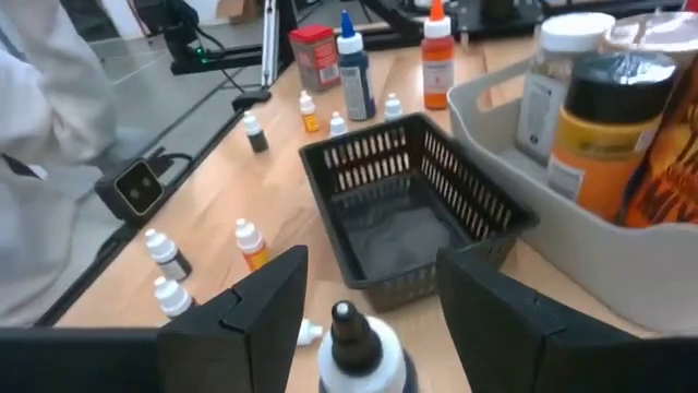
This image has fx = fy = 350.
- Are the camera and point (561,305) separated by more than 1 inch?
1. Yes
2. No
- 1
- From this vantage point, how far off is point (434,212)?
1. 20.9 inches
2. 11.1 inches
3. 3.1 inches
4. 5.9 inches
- 2
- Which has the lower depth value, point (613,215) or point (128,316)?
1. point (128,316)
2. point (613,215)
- 2
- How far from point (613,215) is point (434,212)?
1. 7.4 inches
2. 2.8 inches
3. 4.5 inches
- 3
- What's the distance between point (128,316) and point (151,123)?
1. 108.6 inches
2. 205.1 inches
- 1
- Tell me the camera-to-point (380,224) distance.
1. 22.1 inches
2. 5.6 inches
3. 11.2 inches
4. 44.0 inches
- 3
